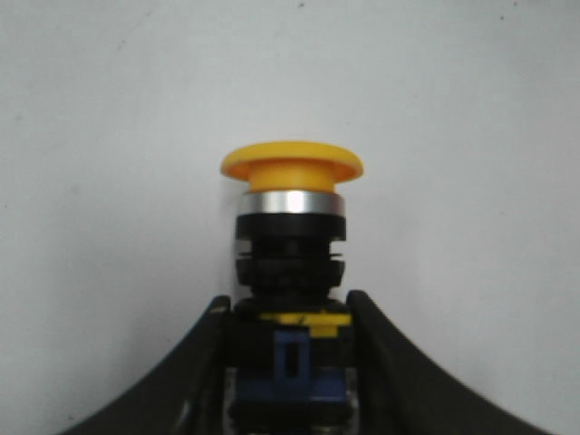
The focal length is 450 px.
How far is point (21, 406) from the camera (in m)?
0.133
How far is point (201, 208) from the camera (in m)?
0.144
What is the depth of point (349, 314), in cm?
10.1
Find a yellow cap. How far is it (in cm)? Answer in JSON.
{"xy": [285, 165], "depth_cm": 10.8}
